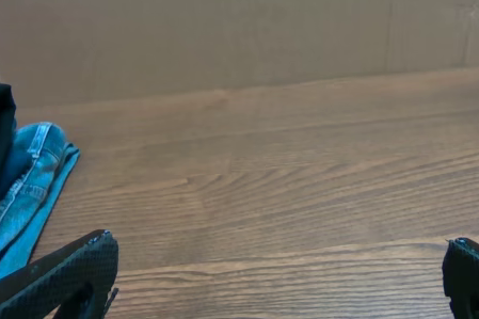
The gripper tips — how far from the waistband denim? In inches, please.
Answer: 13.6
